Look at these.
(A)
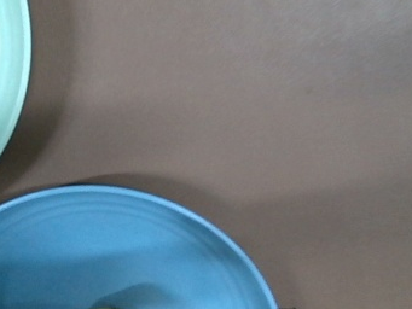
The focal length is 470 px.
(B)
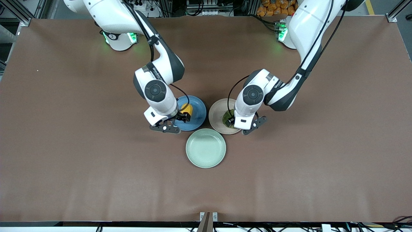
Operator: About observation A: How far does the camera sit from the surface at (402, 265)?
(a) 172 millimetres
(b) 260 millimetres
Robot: b
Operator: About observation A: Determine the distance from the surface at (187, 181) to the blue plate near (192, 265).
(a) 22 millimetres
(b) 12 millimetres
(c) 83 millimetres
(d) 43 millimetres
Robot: d
